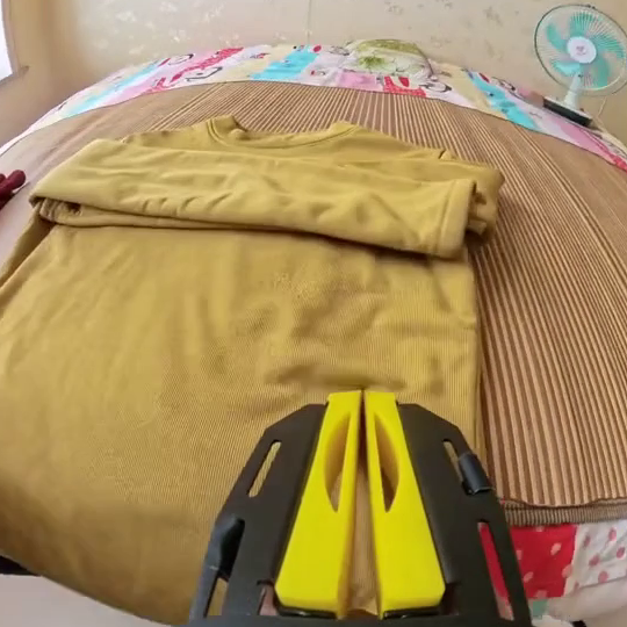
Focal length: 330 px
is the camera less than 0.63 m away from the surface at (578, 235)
yes

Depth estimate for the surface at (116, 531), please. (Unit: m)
Roughly 0.149 m from the viewpoint.

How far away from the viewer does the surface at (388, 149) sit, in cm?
The camera is 42.6 cm from the surface at (388, 149).

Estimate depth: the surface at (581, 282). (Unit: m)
Roughly 0.307 m.

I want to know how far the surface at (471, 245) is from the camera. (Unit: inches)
Maybe 13.0 in.

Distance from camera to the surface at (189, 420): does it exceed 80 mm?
yes

